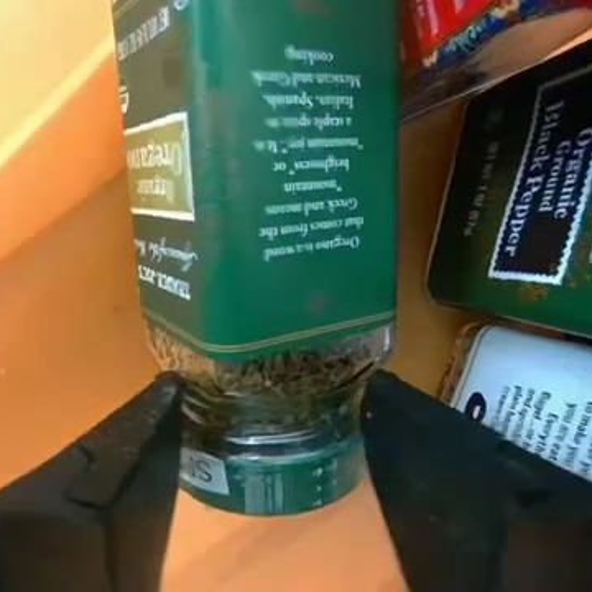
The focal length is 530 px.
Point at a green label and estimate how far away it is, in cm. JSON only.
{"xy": [252, 196], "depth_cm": 8.0}
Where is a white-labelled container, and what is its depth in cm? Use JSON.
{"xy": [582, 418], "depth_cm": 9.3}
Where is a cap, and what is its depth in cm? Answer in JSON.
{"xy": [275, 481], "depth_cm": 9.5}
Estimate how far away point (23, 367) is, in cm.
12.3
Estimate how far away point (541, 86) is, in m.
0.104
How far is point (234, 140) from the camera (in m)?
0.078
